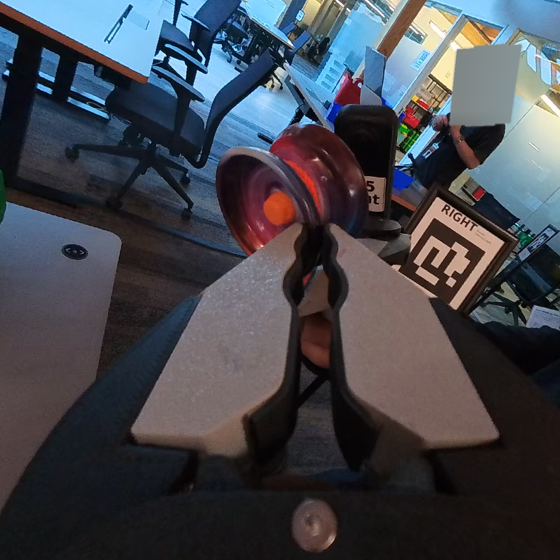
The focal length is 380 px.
> Checking: how far is the spot at (324,406) from my camera right now? [meters] Digits only.
1.73
> From where this photo was taken, how far away is the spot at (507,16)? [meters] Digits only.
4.06
> How much farther away does the spot at (537,67) sit than the spot at (190,173)? [meters] Digits only.
1.17
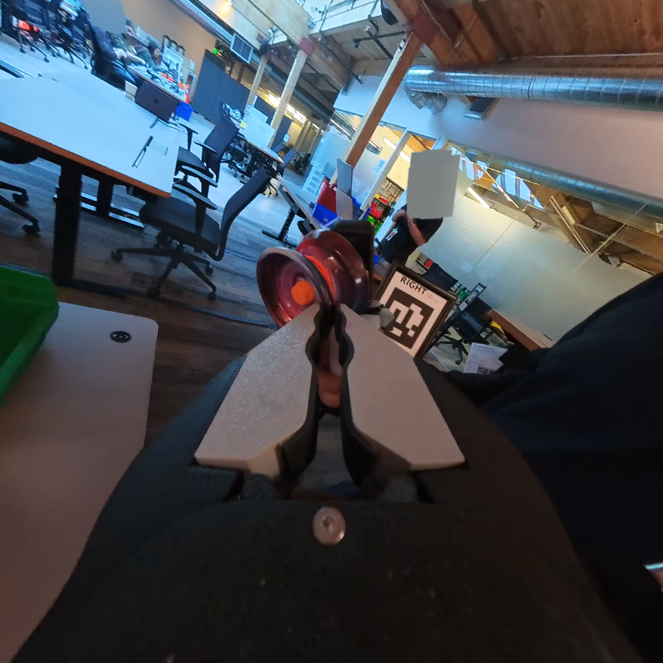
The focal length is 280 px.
> Checking: how far is the spot at (351,288) from my camera right now? [meters] Digits only.
0.15
> From where this photo was taken, how far away is the spot at (426,38)? [meters] Digits only.
3.37
> How much farther away does the spot at (505,311) sit than the spot at (480,550)? [meters] Digits only.
3.19
